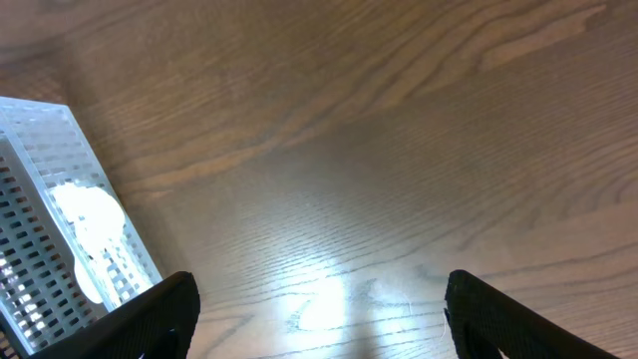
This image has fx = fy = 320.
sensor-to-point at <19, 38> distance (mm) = 373
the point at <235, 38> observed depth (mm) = 347
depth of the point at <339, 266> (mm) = 382
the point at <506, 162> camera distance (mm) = 340
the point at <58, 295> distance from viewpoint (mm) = 390
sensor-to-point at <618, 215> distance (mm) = 337
